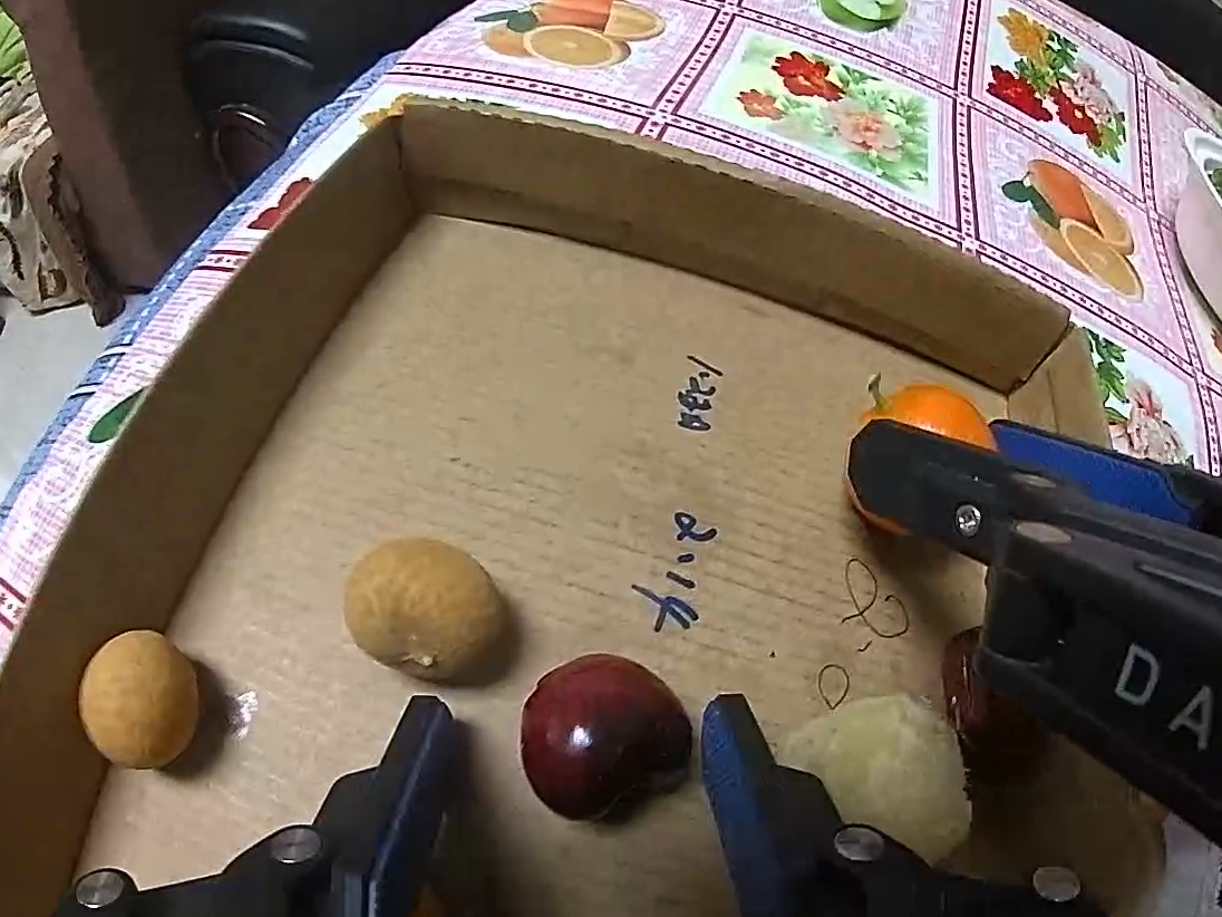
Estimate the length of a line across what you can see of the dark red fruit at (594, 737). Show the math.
Real size ≈ 2.9 cm
Edges: (525, 777), (674, 693)
Apparent size = sqrt((674 - 525)^2 + (777 - 693)^2) = 171 px
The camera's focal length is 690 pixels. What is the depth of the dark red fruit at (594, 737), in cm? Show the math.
Distance = focal length * real size / apparent size = 690 * 2.9 / 171 = 11.7 cm
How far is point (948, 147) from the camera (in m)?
0.235
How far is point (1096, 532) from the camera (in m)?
0.067
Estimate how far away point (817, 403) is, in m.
0.168
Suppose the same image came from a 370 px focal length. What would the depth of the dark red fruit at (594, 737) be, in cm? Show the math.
Distance = focal length * real size / apparent size = 370 * 2.9 / 171 = 6.3 cm
